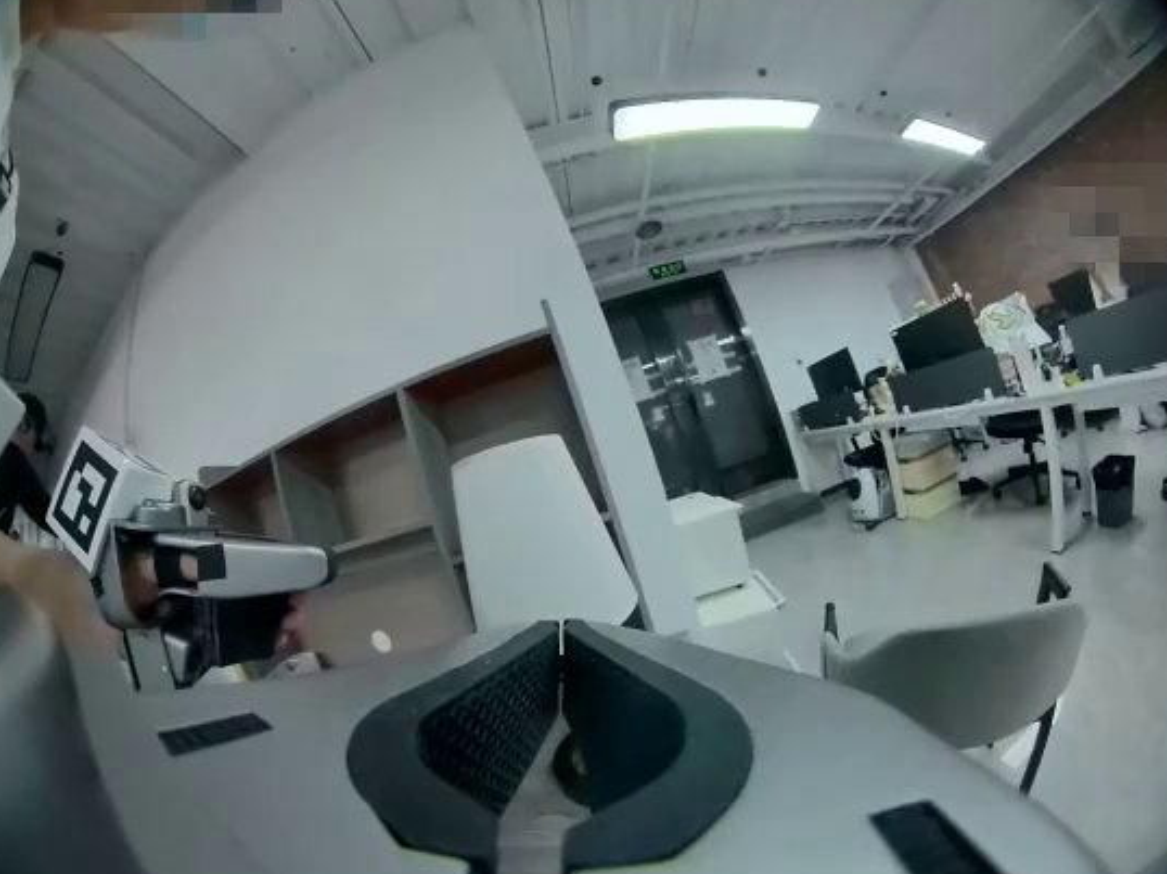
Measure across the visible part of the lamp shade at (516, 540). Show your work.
Real size ≈ 12.6 cm
Opposite edges: (464, 550), (603, 526)
Apparent size = √((603 − 464)² + (550 − 526)²) = 141 px
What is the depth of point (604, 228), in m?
2.146
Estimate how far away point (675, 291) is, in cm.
314.0
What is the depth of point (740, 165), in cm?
185.4
